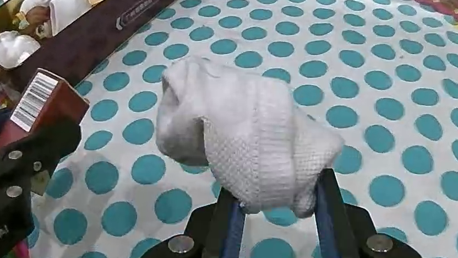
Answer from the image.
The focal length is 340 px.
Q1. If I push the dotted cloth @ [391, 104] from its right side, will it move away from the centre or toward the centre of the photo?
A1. toward the centre

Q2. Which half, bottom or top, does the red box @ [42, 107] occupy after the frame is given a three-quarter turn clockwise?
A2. bottom

